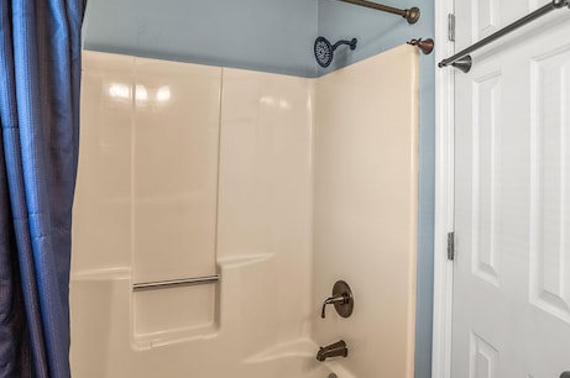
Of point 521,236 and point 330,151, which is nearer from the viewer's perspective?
point 521,236

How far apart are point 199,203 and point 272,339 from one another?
79 centimetres

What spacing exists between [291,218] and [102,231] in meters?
0.90

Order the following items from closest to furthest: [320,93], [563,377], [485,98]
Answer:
[563,377] < [485,98] < [320,93]

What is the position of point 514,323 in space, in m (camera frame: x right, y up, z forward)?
(0.62, -0.36, 1.00)

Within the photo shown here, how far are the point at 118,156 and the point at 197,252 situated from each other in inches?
22.4

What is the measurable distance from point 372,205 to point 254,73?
895 mm

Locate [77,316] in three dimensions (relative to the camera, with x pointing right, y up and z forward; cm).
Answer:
(-85, -53, 158)

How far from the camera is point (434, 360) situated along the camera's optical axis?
1.31m

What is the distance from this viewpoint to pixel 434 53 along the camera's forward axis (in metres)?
1.32

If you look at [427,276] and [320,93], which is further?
[320,93]

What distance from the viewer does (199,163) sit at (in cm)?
183

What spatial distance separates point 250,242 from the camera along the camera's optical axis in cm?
192

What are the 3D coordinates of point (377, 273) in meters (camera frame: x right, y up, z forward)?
(0.39, -0.35, 1.56)

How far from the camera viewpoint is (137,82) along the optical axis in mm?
1702

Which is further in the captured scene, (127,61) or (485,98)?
(127,61)

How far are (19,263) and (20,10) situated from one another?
571 mm

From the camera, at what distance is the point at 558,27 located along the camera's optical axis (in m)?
0.86

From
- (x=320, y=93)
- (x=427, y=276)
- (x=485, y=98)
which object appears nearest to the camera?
(x=485, y=98)

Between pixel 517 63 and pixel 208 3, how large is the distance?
1.52 meters

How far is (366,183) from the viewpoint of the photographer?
1.63 m

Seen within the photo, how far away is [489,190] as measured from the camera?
1096mm

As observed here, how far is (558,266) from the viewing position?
34.5 inches
